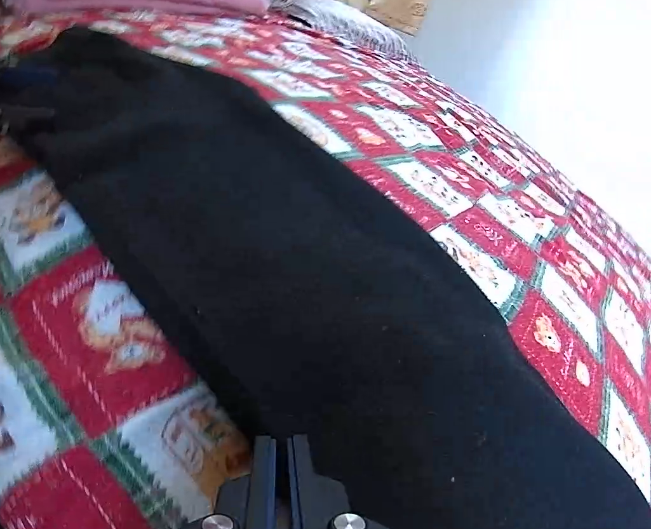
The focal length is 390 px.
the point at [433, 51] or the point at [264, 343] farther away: the point at [433, 51]
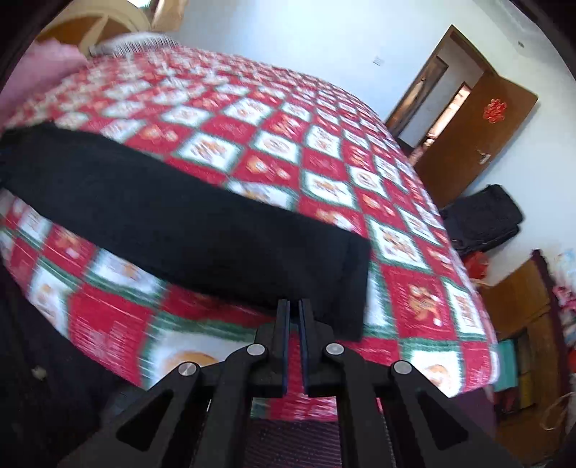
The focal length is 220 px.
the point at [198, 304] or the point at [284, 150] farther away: the point at [284, 150]
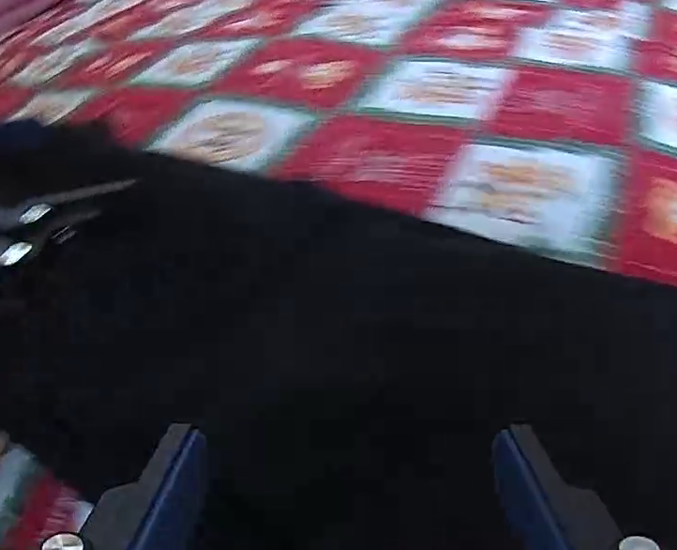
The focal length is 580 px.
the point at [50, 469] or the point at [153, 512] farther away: the point at [50, 469]
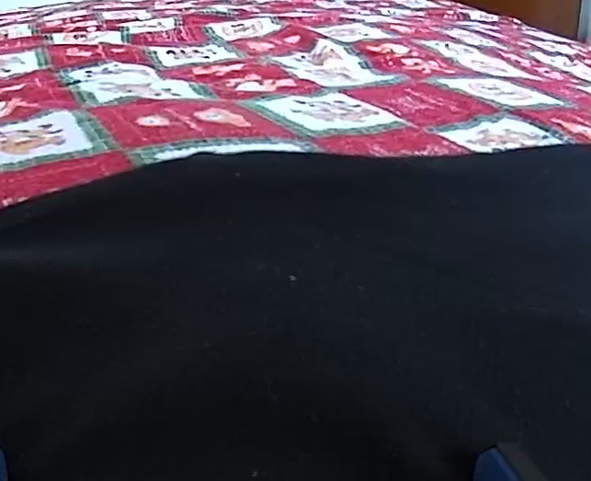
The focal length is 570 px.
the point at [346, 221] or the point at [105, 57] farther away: the point at [105, 57]
